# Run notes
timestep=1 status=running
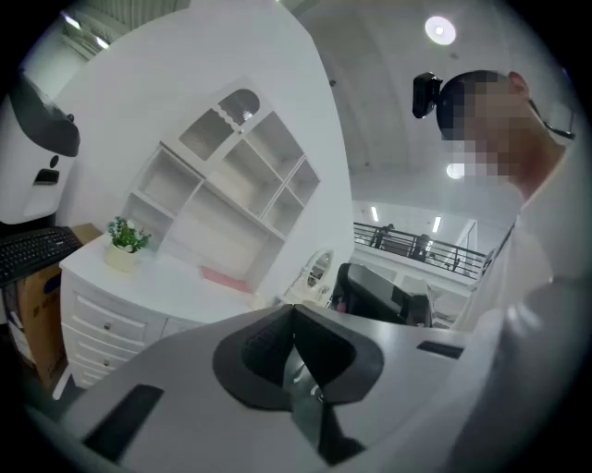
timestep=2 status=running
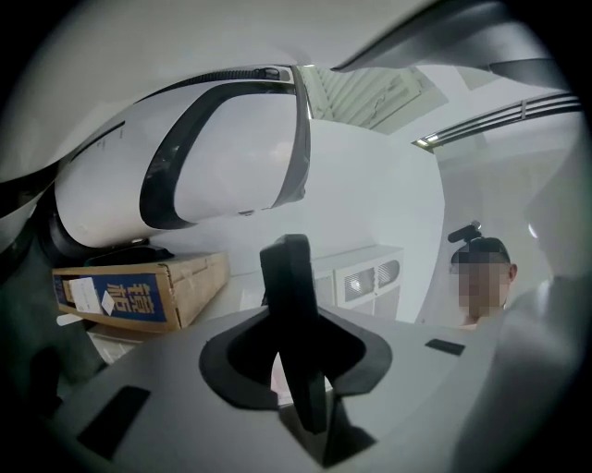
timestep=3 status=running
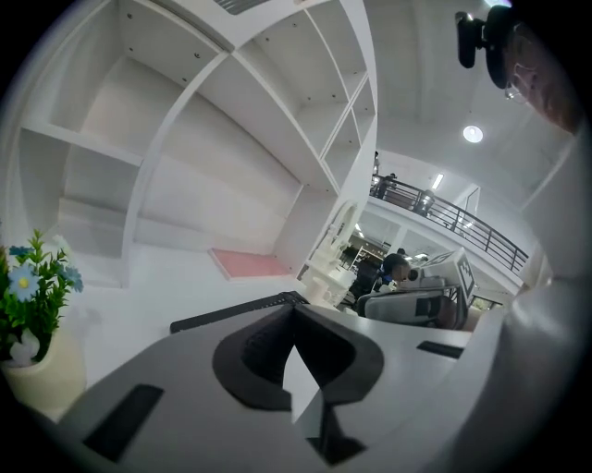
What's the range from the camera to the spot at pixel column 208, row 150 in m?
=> about 0.387 metres
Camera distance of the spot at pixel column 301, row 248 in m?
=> about 0.761 metres
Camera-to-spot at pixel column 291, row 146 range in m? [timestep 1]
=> about 0.985 metres
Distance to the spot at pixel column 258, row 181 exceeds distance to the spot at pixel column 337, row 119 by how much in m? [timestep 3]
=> about 0.164 metres
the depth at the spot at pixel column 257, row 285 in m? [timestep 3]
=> about 0.499 metres
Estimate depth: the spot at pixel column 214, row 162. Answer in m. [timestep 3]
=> about 0.420 metres
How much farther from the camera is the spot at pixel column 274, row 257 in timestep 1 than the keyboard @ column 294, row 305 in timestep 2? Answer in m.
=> 1.044 metres
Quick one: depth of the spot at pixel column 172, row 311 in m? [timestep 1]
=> about 0.346 metres
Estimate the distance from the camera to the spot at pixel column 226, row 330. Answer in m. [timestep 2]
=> about 0.062 metres
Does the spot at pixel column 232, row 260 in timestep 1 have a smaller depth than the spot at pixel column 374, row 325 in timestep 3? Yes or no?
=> no
